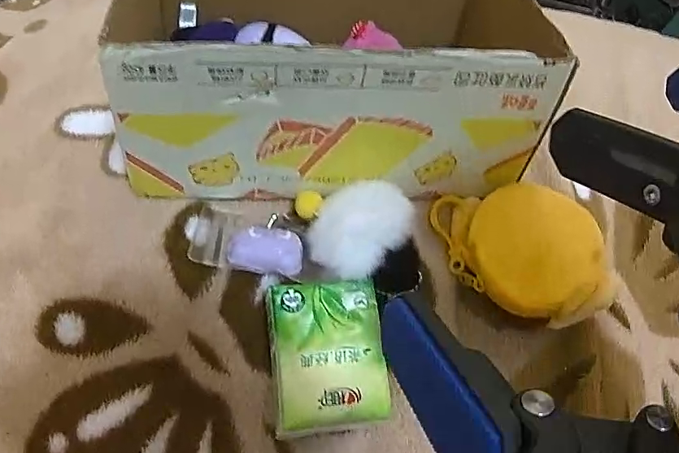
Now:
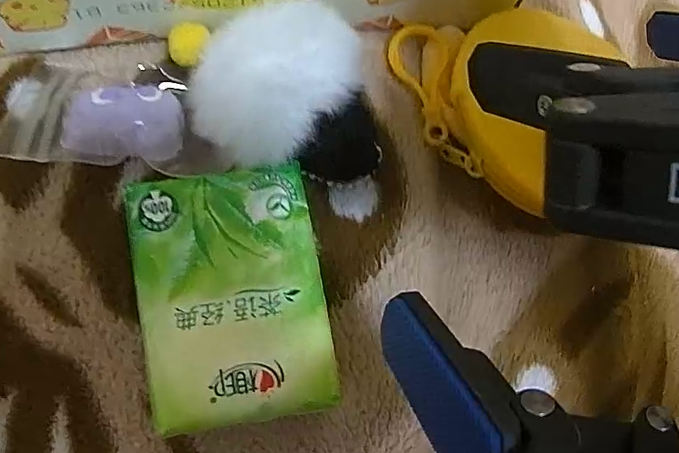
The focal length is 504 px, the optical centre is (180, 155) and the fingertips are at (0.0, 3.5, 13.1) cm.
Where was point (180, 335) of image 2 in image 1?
[302, 370]
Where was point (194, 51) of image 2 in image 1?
[312, 209]
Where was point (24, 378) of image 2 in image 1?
[185, 405]
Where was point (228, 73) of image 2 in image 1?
[335, 225]
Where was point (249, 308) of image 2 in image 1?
[342, 357]
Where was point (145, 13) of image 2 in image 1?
[283, 182]
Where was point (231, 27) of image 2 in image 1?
[337, 196]
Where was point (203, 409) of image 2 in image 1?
[313, 413]
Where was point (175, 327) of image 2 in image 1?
[300, 365]
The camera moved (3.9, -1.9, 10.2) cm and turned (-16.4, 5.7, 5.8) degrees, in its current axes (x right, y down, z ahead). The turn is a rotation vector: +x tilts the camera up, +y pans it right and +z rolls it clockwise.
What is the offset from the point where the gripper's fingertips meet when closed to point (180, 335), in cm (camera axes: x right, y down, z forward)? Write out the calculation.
In image 1: (302, 370)
Lens distortion: too large to triangulate
Estimated depth ≈ 12.7 cm
Right of the camera ≈ 0.0 cm
Down from the camera ≈ 4.8 cm
Offset = (right, down, depth) - fingertips = (0.0, 4.8, 12.7) - (0.0, 3.5, 13.1) = (0.0, 1.3, -0.4) cm
Between the fingers? maybe
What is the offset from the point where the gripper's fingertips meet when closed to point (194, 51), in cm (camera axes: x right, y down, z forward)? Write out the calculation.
In image 1: (312, 209)
Lens distortion: too large to triangulate
Estimated depth ≈ 16.9 cm
Right of the camera = (x - centre x) × depth / focal length = (194 - 180) × 16.9 / 504 = 0.5 cm
Down from the camera = (y - centre y) × depth / focal length = (51 - 155) × 16.9 / 504 = -3.5 cm
Offset = (right, down, depth) - fingertips = (0.5, -3.5, 16.9) - (0.0, 3.5, 13.1) = (0.5, -7.0, 3.8) cm
Between the fingers? no
